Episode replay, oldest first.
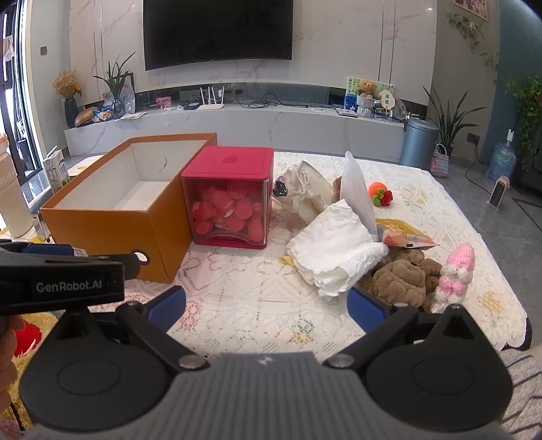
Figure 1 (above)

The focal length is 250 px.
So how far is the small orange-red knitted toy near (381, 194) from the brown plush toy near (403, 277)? approx 25.6 centimeters
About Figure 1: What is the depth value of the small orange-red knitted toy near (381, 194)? It's roughly 47.1 centimeters from the lens.
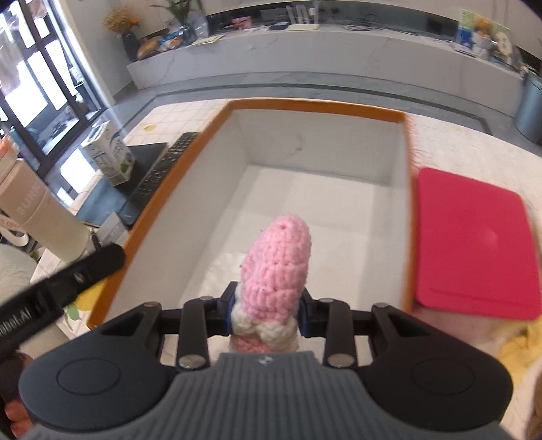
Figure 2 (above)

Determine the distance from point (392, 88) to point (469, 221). 144.4 centimeters or so.
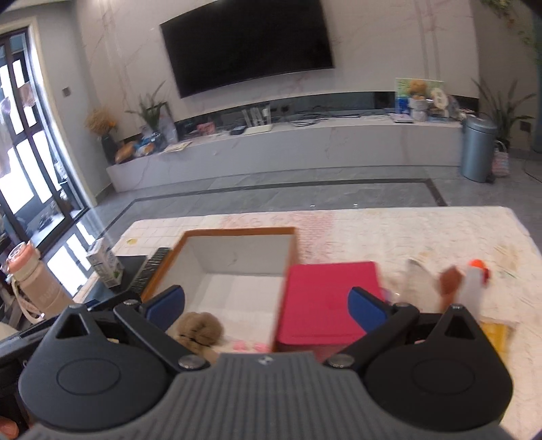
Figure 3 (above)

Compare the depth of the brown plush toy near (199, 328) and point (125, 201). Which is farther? The more distant is point (125, 201).
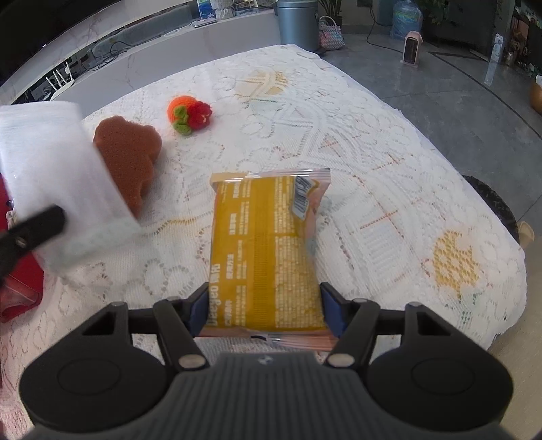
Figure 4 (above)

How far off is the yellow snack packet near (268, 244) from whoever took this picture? Looks like 12.2 centimeters.
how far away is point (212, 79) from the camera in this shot Approximately 36.2 centimeters.
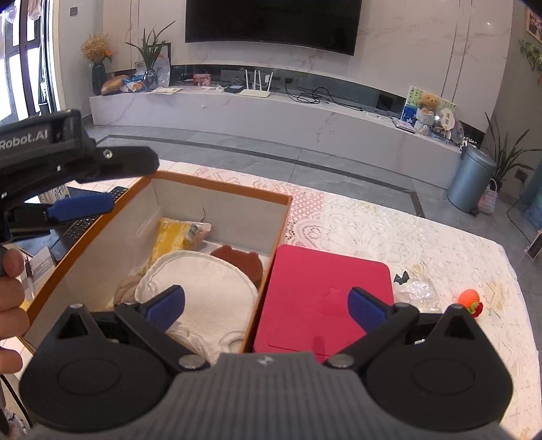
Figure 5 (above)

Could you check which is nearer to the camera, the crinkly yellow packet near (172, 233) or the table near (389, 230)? Pretty sure it's the crinkly yellow packet.
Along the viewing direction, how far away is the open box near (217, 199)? 34.4 centimeters, roughly.
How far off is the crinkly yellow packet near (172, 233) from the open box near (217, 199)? Best guess: 8.0 centimeters.
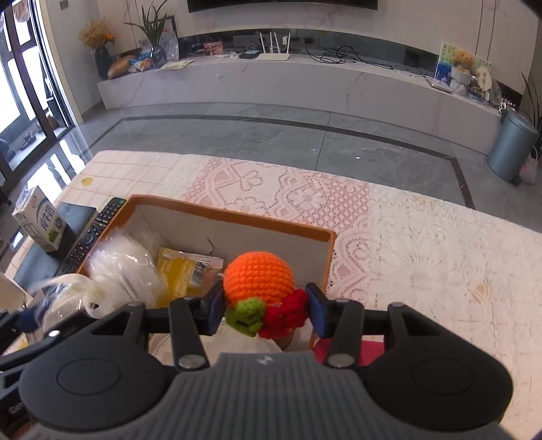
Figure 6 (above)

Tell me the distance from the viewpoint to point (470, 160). I'd estimate 110.2 centimeters.
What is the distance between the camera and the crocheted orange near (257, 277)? Roughly 11.4 centimeters from the viewpoint.
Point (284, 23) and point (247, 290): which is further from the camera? It would be point (284, 23).
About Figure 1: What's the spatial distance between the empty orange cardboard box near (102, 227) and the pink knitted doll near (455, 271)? Close to 42.3 centimeters.
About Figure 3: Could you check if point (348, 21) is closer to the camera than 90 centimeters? No.
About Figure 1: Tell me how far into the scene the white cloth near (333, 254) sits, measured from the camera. Its depth is about 33.0 centimeters.
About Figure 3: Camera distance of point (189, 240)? Its depth is about 46.9 centimeters.
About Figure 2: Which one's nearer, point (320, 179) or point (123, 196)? Point (320, 179) sits closer.
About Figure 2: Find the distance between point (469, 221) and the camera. 14.3 centimeters or so.
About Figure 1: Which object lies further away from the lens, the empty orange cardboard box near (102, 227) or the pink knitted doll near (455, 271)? The empty orange cardboard box is further.
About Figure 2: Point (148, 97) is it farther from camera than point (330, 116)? Yes.
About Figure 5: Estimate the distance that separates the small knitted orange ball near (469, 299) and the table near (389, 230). Straight line: 21.6 centimeters.
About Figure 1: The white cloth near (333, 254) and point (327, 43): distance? About 186.7 centimeters, straight-line.
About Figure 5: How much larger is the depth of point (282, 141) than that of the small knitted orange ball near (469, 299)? Close to 134.8 centimeters.
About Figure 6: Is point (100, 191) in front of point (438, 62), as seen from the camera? Yes.
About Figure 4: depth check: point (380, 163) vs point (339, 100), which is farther Point (339, 100) is further.
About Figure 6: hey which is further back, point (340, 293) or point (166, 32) My answer is point (166, 32).
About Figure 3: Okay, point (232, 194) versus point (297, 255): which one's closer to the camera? It looks like point (297, 255) is nearer.
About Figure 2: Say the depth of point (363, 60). Looks like 121.5 centimeters.
